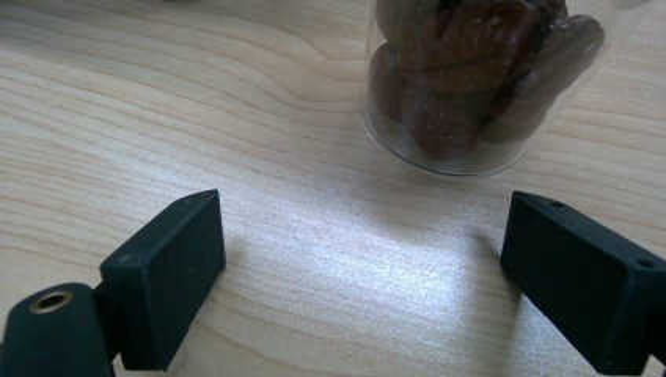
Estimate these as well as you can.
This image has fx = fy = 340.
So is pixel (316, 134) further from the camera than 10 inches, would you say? no
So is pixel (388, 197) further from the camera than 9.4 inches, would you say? no
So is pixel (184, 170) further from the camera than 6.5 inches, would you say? no
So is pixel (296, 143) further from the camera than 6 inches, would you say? no
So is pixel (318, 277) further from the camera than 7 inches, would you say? no
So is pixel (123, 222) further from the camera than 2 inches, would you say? yes
